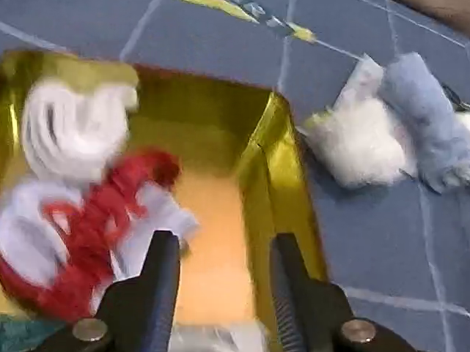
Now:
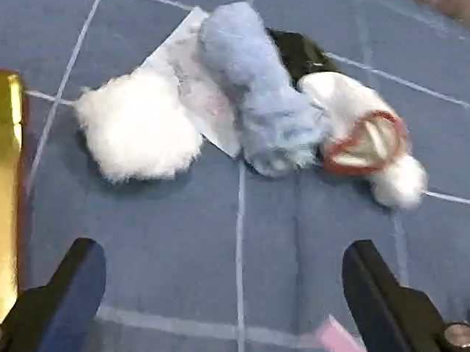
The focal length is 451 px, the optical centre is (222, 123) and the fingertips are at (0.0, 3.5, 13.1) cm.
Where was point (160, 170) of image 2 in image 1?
[384, 178]
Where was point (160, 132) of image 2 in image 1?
[383, 147]
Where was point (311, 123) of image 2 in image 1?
out of view
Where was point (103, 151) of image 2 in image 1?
[343, 159]
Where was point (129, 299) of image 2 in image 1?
[362, 280]
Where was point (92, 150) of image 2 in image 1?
[330, 158]
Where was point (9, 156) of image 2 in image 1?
[252, 162]
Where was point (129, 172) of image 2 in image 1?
[365, 177]
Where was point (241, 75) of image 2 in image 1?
[424, 109]
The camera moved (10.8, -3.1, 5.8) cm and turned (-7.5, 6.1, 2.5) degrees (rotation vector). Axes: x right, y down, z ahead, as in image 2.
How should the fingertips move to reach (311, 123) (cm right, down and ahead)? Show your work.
Match in image 1: out of view, so can't triangulate
Estimated depth ≈ 27.6 cm
Right of the camera ≈ 5.6 cm
Down from the camera ≈ 0.0 cm
Offset = (right, down, depth) - fingertips = (5.6, 0.0, 27.6) - (0.0, 3.5, 13.1) = (5.6, -3.5, 14.5) cm
Between the fingers? no
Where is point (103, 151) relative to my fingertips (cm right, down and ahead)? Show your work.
Match in image 1: (343, 159)
Lens distortion: small
With the camera's turn undone = (343, 159) rotated by (7.5, -6.1, -2.5) degrees = (293, 96)
Disparity in x = 293 - 103 = 190 px
Pixels from centre = 293 - 222 = 71 px
Depth = (focal length · move right - pixels from centre · move ahead) / disparity = (451 · 10.8 - 71 · 5.8) / 190 = (4870.8 - 411.8) / 190 = 4459 / 190 = 23.5 cm
Right of the camera ≈ -6.4 cm
Down from the camera ≈ 1.5 cm
Offset = (right, down, depth) - fingertips = (-6.4, 1.5, 23.5) - (0.0, 3.5, 13.1) = (-6.4, -2.0, 10.4) cm
Between the fingers? no
